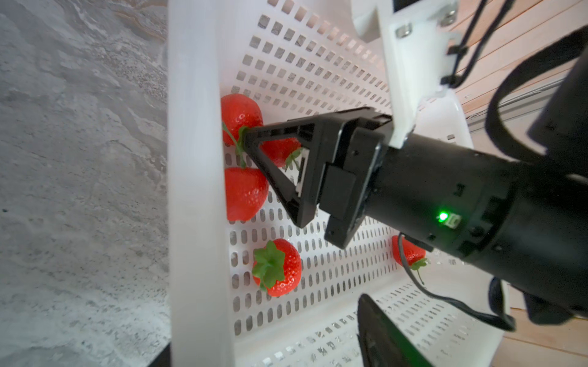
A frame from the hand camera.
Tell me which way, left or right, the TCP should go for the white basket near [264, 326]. Left.
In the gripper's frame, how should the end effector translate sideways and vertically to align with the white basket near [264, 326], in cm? Left: 1.9cm and down: 7.2cm.
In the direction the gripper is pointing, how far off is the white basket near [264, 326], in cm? About 3.3cm.
